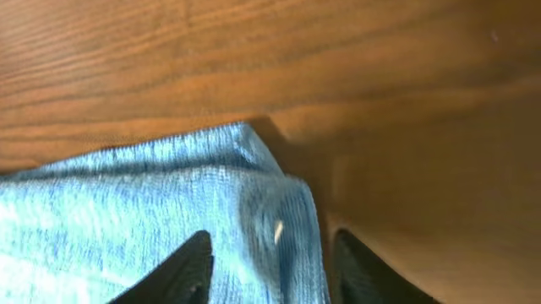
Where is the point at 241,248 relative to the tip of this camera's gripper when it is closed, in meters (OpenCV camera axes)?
(-0.011, 0.008, 0.024)

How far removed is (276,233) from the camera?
0.397ft

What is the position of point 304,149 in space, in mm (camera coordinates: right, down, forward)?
(18, -1, 137)

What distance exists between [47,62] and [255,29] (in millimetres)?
168

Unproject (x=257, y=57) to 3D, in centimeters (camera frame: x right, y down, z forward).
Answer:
(-0.6, -5.2, 15.1)

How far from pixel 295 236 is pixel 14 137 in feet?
0.75

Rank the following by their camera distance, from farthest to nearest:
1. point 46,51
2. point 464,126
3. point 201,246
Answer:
point 46,51 > point 464,126 > point 201,246

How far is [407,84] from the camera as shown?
125 millimetres

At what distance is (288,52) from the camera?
0.476 ft

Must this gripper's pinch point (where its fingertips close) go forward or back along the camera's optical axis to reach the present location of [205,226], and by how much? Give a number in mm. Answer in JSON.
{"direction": "forward", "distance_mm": 33}

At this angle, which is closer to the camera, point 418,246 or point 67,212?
point 418,246

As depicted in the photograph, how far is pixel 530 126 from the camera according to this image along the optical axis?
0.360ft

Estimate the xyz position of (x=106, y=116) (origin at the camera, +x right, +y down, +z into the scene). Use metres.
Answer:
(-0.107, -0.023, 0.181)

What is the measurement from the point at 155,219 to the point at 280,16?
12.6 cm

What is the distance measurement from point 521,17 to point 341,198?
107 mm

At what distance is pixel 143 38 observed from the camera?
178mm

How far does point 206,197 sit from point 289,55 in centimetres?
8.4

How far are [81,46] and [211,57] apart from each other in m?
0.11

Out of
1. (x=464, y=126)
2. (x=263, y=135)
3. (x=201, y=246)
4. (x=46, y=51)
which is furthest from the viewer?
(x=46, y=51)

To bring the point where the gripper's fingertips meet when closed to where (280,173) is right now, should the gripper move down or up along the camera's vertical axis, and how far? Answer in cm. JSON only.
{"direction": "up", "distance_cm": 2.4}

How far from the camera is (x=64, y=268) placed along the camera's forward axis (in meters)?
0.17

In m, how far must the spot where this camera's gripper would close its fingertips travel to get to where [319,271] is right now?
0.04

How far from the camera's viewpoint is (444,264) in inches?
4.49

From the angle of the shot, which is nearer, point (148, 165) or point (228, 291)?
point (228, 291)

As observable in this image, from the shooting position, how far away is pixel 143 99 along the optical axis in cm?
17.3

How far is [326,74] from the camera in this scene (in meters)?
0.14

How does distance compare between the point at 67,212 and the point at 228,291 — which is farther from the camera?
the point at 67,212
